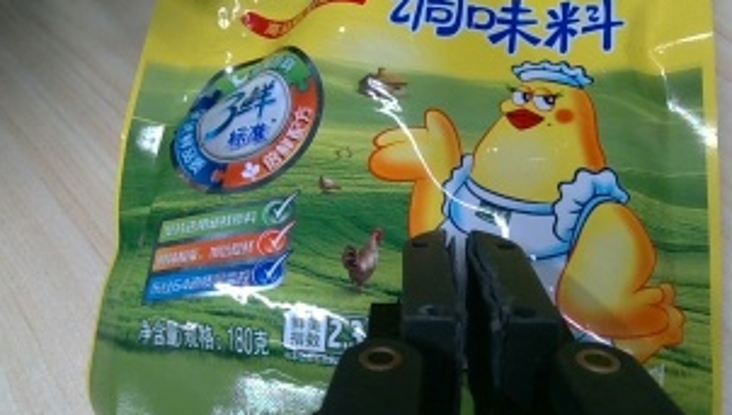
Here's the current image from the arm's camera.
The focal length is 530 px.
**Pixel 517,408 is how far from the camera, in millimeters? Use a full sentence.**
The distance between the lens and pixel 517,408 is 69 mm.

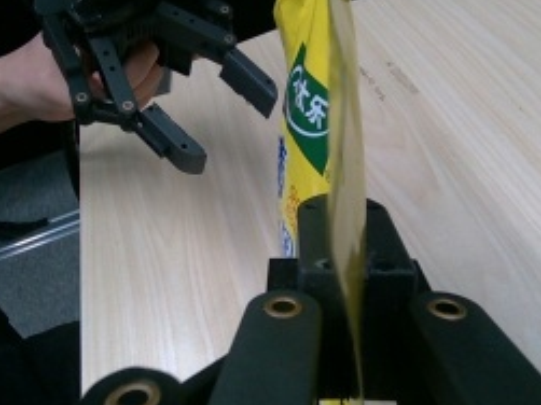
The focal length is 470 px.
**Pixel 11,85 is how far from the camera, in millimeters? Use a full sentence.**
The distance between the lens and pixel 11,85 is 330 mm.

